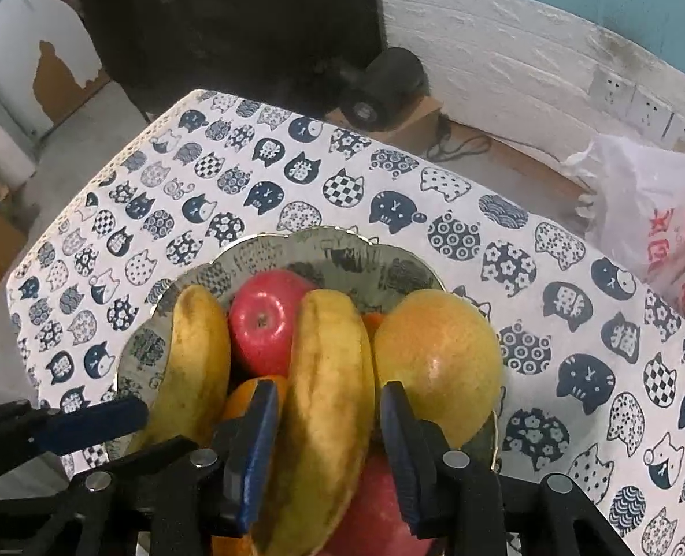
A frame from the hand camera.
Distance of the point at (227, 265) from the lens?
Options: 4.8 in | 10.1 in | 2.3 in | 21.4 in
10.1 in
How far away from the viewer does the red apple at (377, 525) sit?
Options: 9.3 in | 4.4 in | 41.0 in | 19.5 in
4.4 in
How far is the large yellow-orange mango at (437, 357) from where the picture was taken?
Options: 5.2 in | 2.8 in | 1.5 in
5.2 in
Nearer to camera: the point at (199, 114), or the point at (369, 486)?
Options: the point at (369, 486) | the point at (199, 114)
the point at (369, 486)
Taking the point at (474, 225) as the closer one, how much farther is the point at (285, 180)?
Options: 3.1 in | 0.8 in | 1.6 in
3.1 in
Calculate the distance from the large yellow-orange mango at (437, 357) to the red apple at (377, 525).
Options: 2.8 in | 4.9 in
2.8 in
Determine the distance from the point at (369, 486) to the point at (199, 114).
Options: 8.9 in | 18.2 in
18.2 in
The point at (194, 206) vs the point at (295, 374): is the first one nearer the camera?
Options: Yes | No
No
